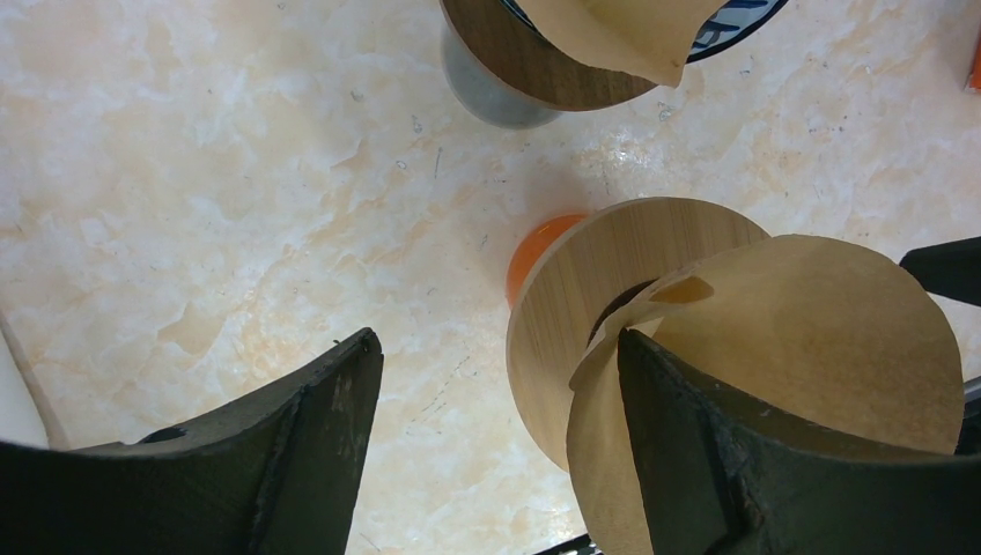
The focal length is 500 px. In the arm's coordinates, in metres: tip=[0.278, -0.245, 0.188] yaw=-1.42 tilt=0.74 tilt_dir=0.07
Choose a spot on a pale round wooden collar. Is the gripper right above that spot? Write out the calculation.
Pale round wooden collar: pixel (578, 305)
Where the gripper would land: (479, 272)
Offset right in the image ≈ 0.032 m
Offset up in the image ≈ 0.004 m
Image right, in the arm's axes = (cos(yaw), sin(yaw)) = (cos(-1.42), sin(-1.42)) = (0.150, -0.989)
Image up, in the arm's axes = (-sin(yaw), cos(yaw)) = (0.989, 0.150)
Move = offset right × image right + offset up × image up = 0.032 × (0.150, -0.989) + 0.004 × (0.989, 0.150) = (0.009, -0.031) m
Target = tip + move = (0.278, -0.245) + (0.009, -0.031) = (0.287, -0.276) m
Length of the move = √(0.009² + (-0.031)²) = 0.032 m
Lined up (within 0.02 m)? 0.032 ≥ 0.02, so no
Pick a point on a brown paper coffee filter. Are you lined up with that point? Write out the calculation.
Brown paper coffee filter: pixel (821, 347)
Where the gripper would land: (479, 272)
Offset right in the image ≈ 0.082 m
Offset up in the image ≈ 0.004 m
Image right, in the arm's axes = (cos(yaw), sin(yaw)) = (cos(-1.42), sin(-1.42)) = (0.150, -0.989)
Image up, in the arm's axes = (-sin(yaw), cos(yaw)) = (0.989, 0.150)
Move = offset right × image right + offset up × image up = 0.082 × (0.150, -0.989) + 0.004 × (0.989, 0.150) = (0.016, -0.080) m
Target = tip + move = (0.278, -0.245) + (0.016, -0.080) = (0.294, -0.325) m
Length of the move = √(0.016² + (-0.080)²) = 0.082 m
Lined up (within 0.02 m)? 0.082 ≥ 0.02, so no
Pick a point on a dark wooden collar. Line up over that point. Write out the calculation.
Dark wooden collar: pixel (528, 64)
Where the gripper would land: (479, 272)
Offset right in the image ≈ 0.012 m
Offset up in the image ≈ 0.087 m
Image right, in the arm's axes = (cos(yaw), sin(yaw)) = (cos(-1.42), sin(-1.42)) = (0.150, -0.989)
Image up, in the arm's axes = (-sin(yaw), cos(yaw)) = (0.989, 0.150)
Move = offset right × image right + offset up × image up = 0.012 × (0.150, -0.989) + 0.087 × (0.989, 0.150) = (0.088, 0.001) m
Target = tip + move = (0.278, -0.245) + (0.088, 0.001) = (0.366, -0.244) m
Length of the move = √(0.088² + 0.001²) = 0.088 m
Already lined up (within 0.02 m)? 0.088 ≥ 0.02, so no
